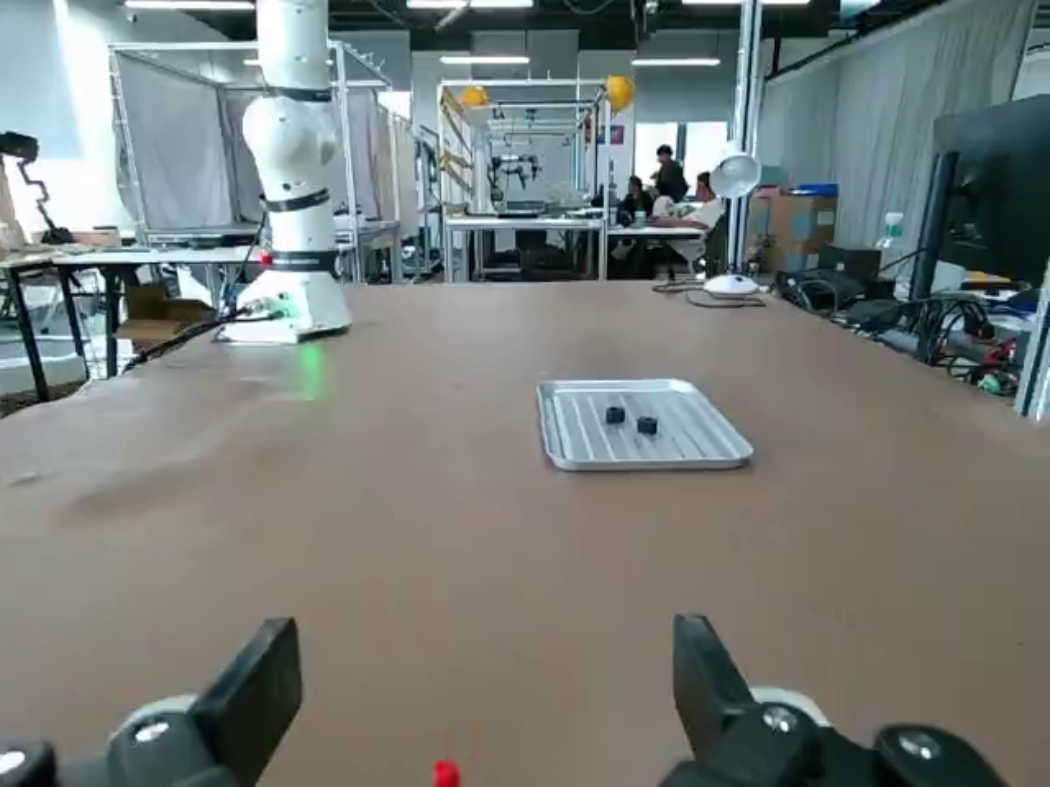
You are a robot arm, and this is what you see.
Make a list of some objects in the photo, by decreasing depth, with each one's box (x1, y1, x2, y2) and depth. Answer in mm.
1. white desk lamp: [704, 149, 761, 297], 1471 mm
2. black computer monitor: [912, 95, 1050, 298], 1247 mm
3. metal tray: [536, 379, 753, 471], 670 mm

